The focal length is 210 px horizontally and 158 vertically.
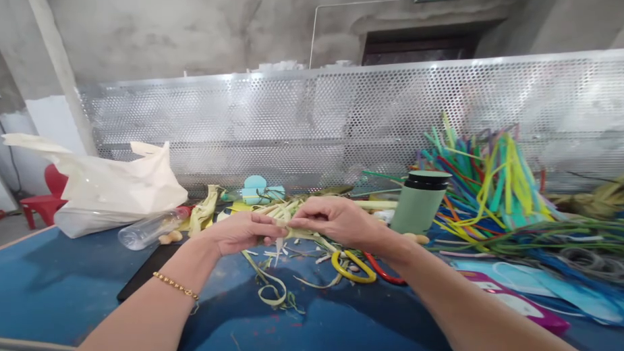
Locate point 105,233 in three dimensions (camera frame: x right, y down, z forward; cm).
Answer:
(-50.0, 18.3, 37.2)

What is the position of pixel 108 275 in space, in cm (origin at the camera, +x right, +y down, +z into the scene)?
(-33.0, 21.8, 23.8)

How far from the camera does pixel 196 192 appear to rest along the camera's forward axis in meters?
0.70

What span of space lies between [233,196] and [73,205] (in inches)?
18.22

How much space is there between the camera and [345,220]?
0.27 m

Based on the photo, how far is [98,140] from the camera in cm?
56.0

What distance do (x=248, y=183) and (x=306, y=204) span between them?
0.45 meters

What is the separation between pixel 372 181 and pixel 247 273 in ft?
2.77

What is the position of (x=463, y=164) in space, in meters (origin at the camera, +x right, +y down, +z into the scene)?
(0.402, -0.029, 0.794)

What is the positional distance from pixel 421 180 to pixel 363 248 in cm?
31.9

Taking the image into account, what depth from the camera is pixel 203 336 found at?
7.15 inches

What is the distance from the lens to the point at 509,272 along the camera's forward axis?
422mm

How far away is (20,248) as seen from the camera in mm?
254

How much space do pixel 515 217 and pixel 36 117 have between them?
3.42 metres

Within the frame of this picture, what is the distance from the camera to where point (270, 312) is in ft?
0.79

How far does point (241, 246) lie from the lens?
10.83 inches

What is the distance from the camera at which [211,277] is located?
0.931 feet
